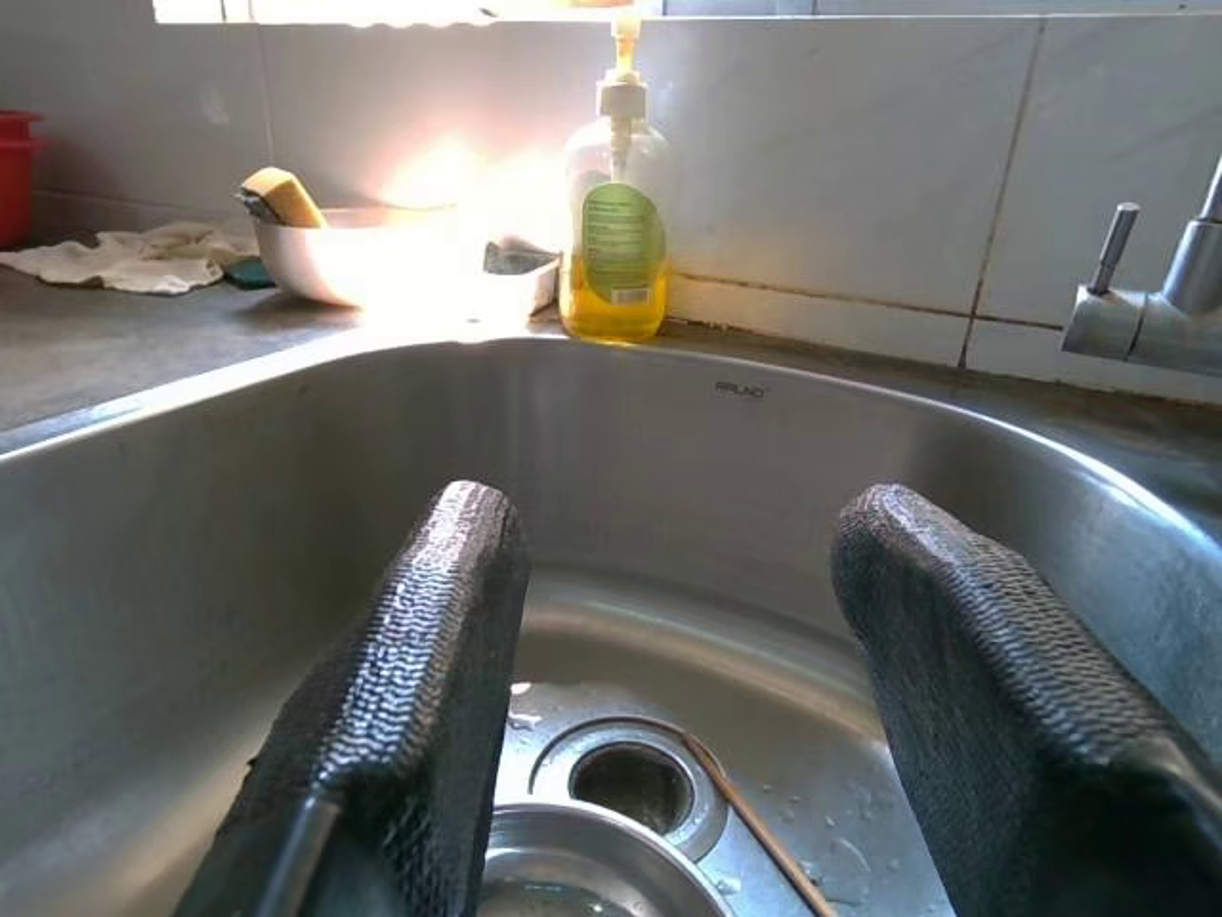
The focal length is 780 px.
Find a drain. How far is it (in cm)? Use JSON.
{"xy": [625, 765], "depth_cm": 43.8}
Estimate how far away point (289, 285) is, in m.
0.53
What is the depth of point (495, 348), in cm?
48.7
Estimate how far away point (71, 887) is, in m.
0.33
